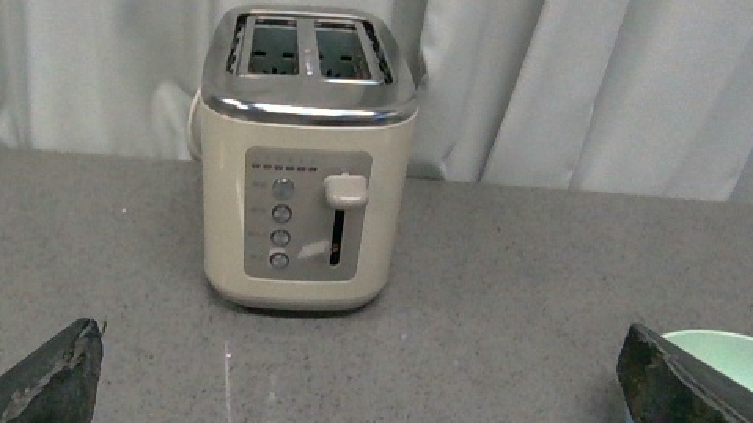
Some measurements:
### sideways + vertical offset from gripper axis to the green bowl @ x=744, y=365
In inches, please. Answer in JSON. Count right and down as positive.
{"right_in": 11.0, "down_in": 8.5}

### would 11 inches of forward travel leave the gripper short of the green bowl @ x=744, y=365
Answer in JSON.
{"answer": false}

